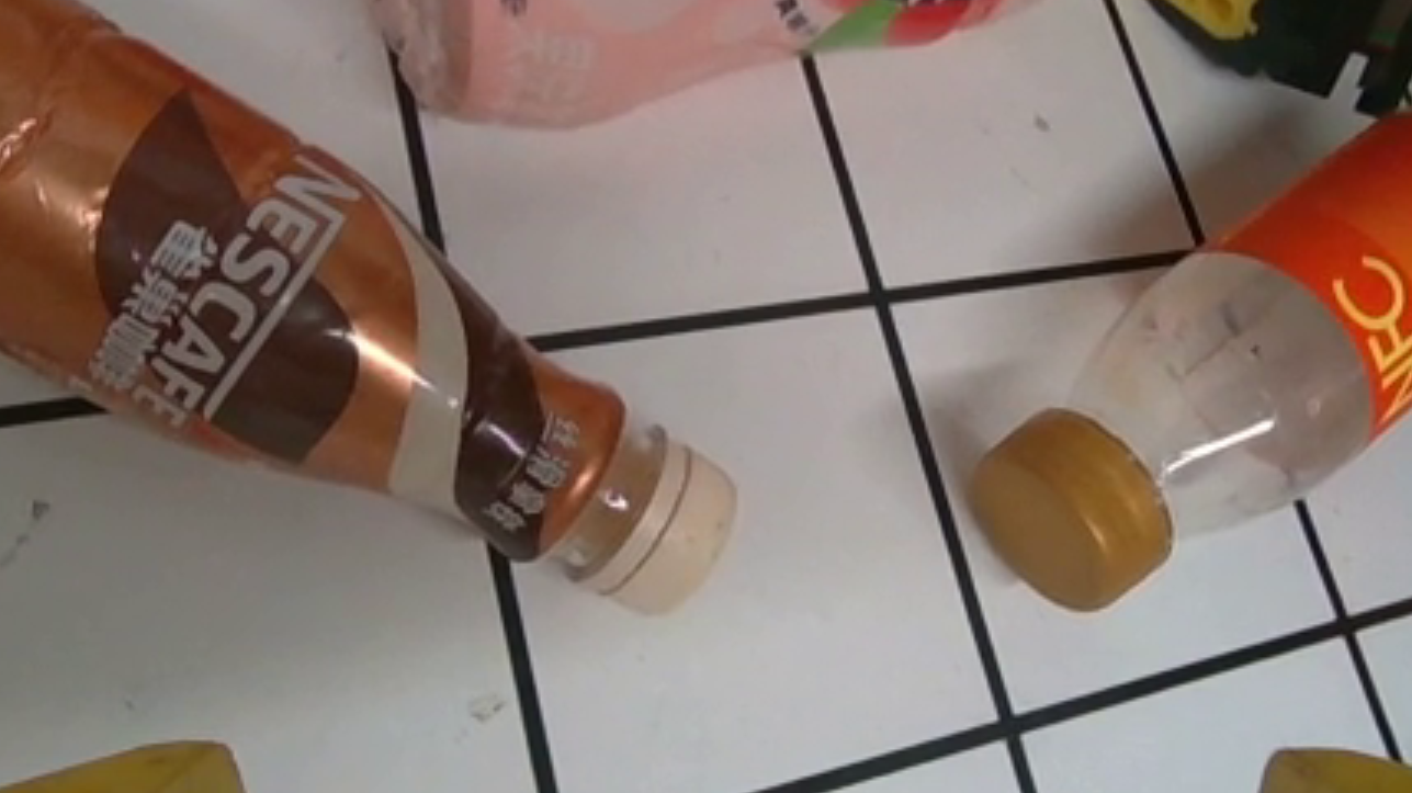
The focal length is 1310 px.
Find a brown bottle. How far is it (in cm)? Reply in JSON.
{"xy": [182, 281], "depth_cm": 19.9}
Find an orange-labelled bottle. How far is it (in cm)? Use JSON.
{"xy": [1331, 314], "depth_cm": 27.5}
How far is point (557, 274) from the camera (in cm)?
28.1
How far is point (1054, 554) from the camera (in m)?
0.271
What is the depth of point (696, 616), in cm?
26.5
